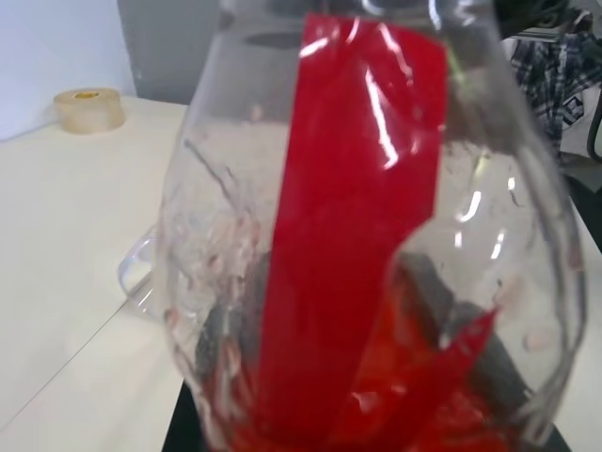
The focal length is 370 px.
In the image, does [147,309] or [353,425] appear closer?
[353,425]

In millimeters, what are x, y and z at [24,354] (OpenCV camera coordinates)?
(-195, 90, 257)

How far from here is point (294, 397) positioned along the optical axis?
70mm

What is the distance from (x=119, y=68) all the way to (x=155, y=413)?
77.1 centimetres

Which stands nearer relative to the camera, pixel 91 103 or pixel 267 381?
pixel 267 381

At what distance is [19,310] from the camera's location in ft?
0.951

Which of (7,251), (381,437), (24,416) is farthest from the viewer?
(7,251)

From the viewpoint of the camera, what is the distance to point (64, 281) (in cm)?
32.0

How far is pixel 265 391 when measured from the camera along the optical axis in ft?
0.234

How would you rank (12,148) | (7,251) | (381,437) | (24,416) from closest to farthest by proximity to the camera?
(381,437), (24,416), (7,251), (12,148)

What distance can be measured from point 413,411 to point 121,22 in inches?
36.36

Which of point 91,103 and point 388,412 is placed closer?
point 388,412

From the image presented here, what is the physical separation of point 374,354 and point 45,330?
0.283 m

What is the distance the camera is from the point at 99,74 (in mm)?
730

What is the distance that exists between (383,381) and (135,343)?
0.795 feet

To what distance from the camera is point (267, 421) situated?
0.222ft

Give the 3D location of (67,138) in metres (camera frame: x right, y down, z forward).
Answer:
(-0.383, -0.145, 0.597)

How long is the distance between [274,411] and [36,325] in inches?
11.46

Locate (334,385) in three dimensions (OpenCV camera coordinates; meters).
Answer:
(0.007, 0.032, 0.075)

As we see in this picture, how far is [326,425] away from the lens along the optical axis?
6.6 centimetres

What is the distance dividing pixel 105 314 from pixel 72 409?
0.258 ft

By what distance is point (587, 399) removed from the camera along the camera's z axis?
23.8 cm

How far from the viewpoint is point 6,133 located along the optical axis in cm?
57.9
